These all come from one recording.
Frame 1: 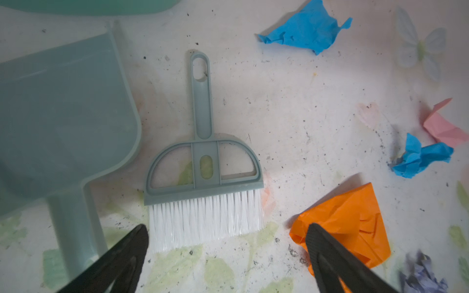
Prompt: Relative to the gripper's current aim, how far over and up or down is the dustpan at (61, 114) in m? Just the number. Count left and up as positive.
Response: [+0.137, +0.045]

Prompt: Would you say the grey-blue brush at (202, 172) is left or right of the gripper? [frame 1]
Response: left

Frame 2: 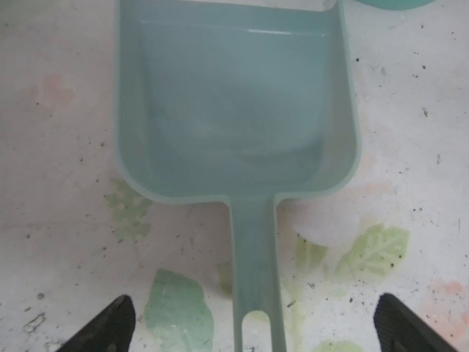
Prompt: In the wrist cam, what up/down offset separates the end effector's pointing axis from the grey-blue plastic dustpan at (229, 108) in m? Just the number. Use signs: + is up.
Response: +0.052

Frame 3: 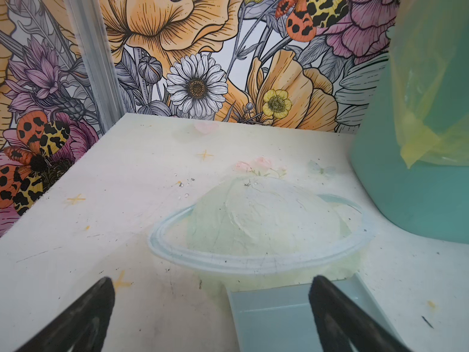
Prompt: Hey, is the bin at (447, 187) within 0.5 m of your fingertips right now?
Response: yes

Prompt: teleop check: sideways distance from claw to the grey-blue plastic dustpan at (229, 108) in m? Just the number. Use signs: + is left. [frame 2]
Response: +0.014

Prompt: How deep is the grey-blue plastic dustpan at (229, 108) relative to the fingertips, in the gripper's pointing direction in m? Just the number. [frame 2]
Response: 0.083

